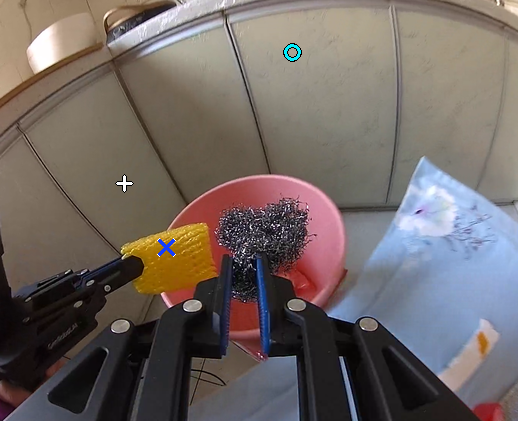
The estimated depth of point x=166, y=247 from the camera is 17.8 centimetres.
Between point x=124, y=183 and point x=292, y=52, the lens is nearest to point x=292, y=52.
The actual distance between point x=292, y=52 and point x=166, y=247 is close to 50.6 centimetres.
